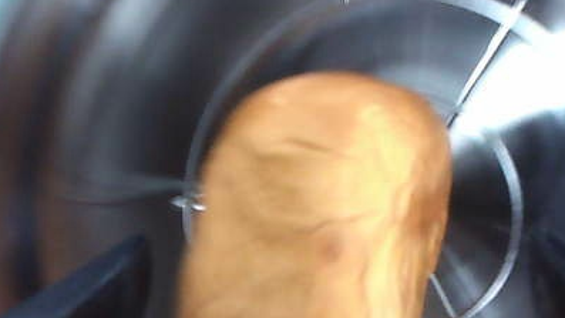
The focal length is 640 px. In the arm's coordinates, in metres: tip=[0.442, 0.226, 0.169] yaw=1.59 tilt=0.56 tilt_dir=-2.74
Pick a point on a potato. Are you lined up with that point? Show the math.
Potato: at (315, 260)
Going straight down, the gripper lands at: (344, 254)
Error right in the image: about -0.004 m
Error up in the image: about 0.000 m
Image right, in the arm's axes = (cos(yaw), sin(yaw)) = (cos(1.59), sin(1.59)) = (-0.019, 1.000)
Image up, in the arm's axes = (-sin(yaw), cos(yaw)) = (-1.000, -0.019)
Move = error right * image right + error up * image up = -0.004 * (-0.019, 1.000) + 0.000 * (-1.000, -0.019) = (0.000, -0.004) m
Goal = tip + move = (0.442, 0.226) + (0.000, -0.004) = (0.442, 0.222) m
Distance to move = sqrt(0.000^2 + (-0.004)^2) = 0.004 m
Lined up (within 0.02 m)? 0.004 < 0.02, so yes
